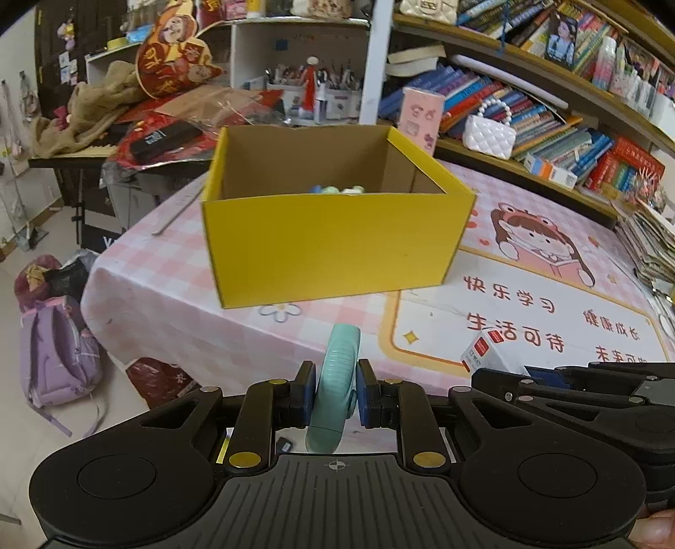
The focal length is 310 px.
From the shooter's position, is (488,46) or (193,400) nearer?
(193,400)

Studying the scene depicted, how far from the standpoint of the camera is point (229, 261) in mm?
261

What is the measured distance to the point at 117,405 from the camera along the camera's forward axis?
89.7 cm

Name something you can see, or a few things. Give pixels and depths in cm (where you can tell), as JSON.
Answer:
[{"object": "open yellow cardboard box", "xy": [333, 241], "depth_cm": 27.4}, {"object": "cluttered piano", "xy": [126, 139]}, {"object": "purple backpack", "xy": [55, 354]}]

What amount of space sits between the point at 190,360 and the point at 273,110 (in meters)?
0.588

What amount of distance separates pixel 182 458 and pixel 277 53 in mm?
1194

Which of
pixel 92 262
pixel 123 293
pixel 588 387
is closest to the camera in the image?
pixel 588 387

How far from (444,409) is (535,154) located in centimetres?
85.6

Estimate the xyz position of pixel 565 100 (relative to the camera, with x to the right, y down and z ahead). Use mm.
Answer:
(621, -524, 572)

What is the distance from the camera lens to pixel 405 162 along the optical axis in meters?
0.395

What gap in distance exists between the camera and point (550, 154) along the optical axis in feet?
2.125

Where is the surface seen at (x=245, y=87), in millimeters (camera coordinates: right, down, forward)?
(-284, -620, 779)

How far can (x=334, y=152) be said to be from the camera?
42.7cm

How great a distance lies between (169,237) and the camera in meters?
0.373

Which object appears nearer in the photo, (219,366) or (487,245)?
(219,366)

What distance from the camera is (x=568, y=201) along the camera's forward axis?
65.6 centimetres

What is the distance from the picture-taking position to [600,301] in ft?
1.259

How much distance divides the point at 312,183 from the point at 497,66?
0.616 m
